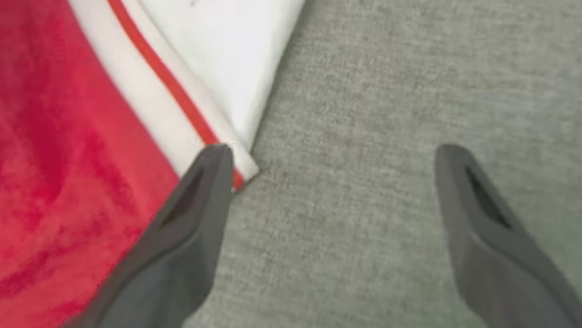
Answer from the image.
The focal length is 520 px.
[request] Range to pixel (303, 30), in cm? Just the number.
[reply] 13.9
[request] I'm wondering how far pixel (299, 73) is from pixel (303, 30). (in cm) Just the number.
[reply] 1.3
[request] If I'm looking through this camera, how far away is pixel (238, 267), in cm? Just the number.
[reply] 12.7
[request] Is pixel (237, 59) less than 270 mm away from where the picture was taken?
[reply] Yes
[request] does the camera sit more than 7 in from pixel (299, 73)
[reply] No
